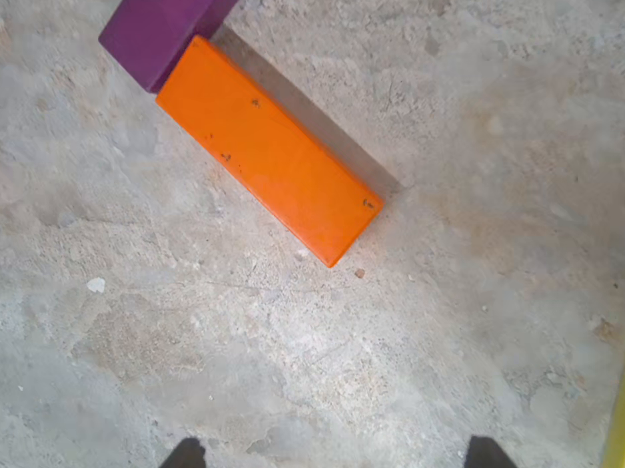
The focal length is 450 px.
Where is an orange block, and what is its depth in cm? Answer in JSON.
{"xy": [302, 184], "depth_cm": 16.2}
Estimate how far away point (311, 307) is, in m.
0.180
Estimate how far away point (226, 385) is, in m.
0.190
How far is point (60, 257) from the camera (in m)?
0.204
